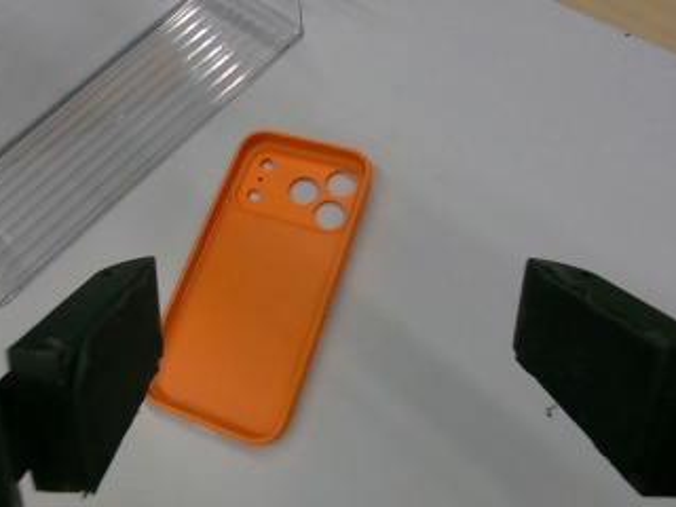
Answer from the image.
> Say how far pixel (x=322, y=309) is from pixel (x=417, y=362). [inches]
2.0 inches
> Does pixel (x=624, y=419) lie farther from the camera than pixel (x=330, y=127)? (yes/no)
no
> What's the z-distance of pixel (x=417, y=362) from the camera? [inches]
8.5 inches
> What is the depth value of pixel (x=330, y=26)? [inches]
11.7 inches
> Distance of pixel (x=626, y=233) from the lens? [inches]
9.2 inches
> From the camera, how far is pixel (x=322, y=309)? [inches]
8.6 inches
